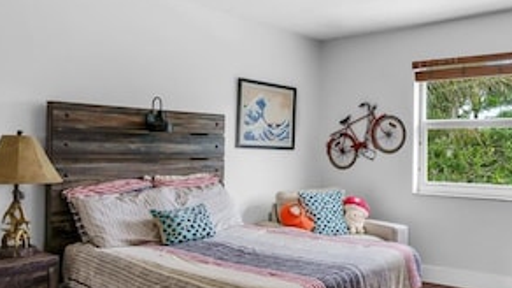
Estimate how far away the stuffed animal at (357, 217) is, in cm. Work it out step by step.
Opposite edges: (354, 195), (359, 234)
Physical size: about 35.8 cm
Apparent size = sqrt((359 - 354)^2 + (234 - 195)^2) = 39 px
Focal length: about 520 px
Distance = focal length * physical size / apparent size = 520 * 35.8 / 39 = 477.3 cm
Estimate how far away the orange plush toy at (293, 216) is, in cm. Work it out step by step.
Opposite edges: (277, 218), (312, 218)
Physical size: about 31.3 cm
Apparent size = 312 - 277 = 35 px
Distance = focal length * physical size / apparent size = 520 * 31.3 / 35 = 465.0 cm
